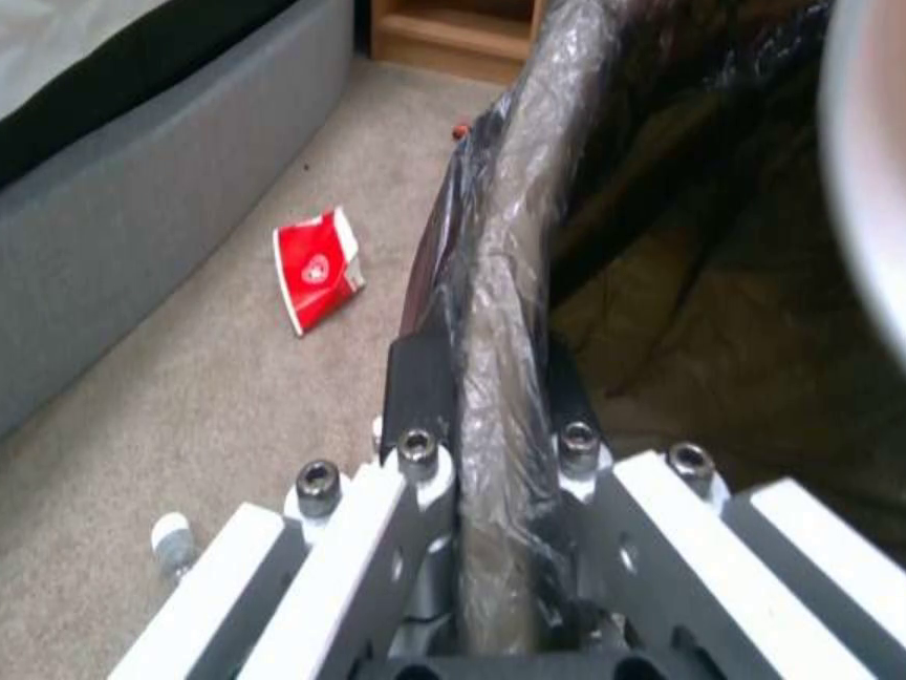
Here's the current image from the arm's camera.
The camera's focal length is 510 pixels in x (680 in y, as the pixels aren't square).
Tell me the width of the red-and-white paper cup in the real world. Answer in metres.
0.101 metres
Please tell me the depth of the red-and-white paper cup as seen from the camera. Answer in metres.
0.688 metres
